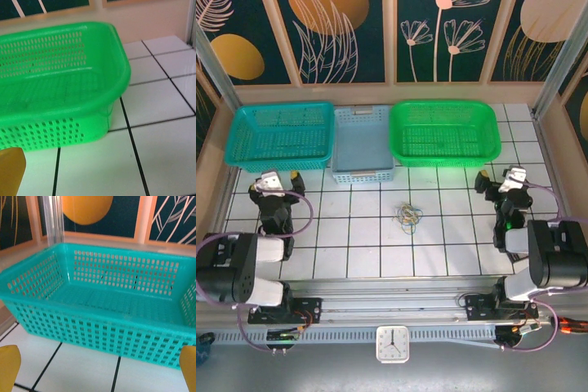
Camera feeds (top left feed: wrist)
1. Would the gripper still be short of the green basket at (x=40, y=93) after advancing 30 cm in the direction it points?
No.
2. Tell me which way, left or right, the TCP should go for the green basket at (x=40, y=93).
Left.
